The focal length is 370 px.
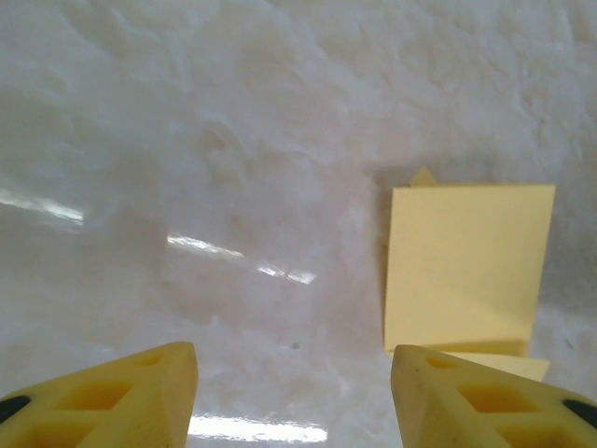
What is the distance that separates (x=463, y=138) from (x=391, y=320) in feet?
0.410

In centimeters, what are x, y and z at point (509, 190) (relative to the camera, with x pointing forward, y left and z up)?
(19.4, -11.6, 1.9)

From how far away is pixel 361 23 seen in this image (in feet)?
0.669

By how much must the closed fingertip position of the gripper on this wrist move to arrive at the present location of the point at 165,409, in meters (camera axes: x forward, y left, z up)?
(-0.021, 0.026, -0.002)

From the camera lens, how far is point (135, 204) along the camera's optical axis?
0.161 meters

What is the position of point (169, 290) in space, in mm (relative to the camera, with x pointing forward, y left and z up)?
(167, 56, -29)

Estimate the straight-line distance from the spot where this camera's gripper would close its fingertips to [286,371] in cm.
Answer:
10.4

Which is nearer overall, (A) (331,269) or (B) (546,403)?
(B) (546,403)

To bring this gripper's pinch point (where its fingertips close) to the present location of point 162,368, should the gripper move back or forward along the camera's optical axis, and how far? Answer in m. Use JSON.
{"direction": "back", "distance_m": 0.019}

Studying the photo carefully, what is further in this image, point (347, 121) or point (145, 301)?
point (347, 121)

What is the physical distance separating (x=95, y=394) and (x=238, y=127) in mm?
134

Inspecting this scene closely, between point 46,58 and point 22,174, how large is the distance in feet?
0.157

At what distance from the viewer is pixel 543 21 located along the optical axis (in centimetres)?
26.5

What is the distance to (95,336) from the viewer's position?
155 mm

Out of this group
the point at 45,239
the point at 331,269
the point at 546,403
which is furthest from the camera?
the point at 331,269

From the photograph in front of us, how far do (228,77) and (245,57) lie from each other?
1.4 cm

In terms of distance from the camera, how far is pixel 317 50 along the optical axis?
19.3 cm

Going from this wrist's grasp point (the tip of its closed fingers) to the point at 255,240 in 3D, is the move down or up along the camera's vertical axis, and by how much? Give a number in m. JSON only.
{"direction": "up", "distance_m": 0.028}

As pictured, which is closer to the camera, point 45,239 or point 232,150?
point 45,239

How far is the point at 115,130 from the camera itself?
0.157 metres

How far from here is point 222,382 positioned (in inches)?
6.96

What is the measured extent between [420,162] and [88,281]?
18.7cm

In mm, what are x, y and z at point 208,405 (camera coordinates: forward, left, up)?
(174, 40, -85)

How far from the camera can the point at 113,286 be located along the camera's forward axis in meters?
0.158

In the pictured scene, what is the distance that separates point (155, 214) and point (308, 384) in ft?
0.384

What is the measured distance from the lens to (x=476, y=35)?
23.8cm

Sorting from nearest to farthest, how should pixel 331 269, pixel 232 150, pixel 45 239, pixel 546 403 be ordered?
pixel 546 403, pixel 45 239, pixel 232 150, pixel 331 269
